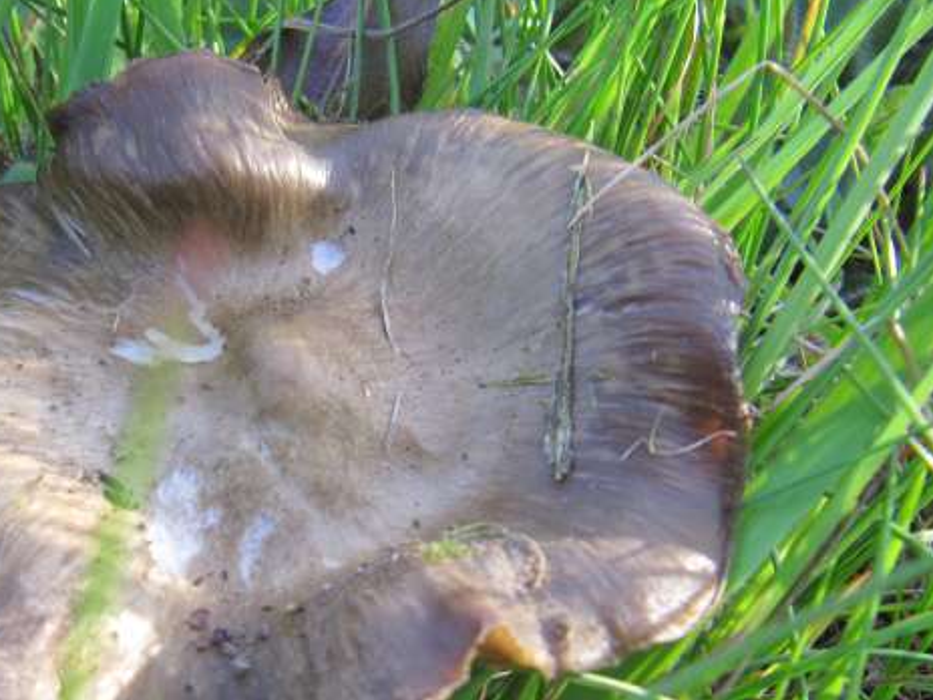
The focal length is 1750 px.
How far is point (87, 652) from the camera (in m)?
0.20
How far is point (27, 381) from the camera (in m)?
0.23
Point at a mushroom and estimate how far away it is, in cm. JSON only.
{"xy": [300, 441], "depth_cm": 22.5}
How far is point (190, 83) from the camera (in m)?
0.24
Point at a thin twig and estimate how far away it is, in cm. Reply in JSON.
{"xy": [389, 272], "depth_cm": 23.9}
